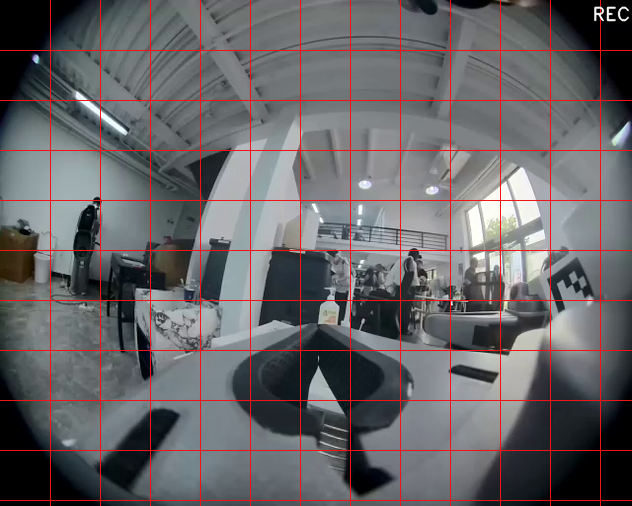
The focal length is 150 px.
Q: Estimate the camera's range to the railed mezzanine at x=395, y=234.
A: It's roughly 6.17 metres from the lens.
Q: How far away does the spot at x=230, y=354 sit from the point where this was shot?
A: The spot at x=230, y=354 sits about 0.06 metres away.
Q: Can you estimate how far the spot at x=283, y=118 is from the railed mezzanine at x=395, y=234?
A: Best guess: 6.33 metres.
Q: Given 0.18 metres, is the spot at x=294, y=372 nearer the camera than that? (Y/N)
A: Y
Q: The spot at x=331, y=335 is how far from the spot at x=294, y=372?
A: Looks like 0.03 metres.
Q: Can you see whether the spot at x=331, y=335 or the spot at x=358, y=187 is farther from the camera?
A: the spot at x=358, y=187
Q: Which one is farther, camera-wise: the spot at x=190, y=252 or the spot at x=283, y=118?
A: The spot at x=190, y=252 is further.
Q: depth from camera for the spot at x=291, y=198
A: 3.45 metres or so.
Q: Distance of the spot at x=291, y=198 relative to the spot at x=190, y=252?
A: About 2.54 metres apart.
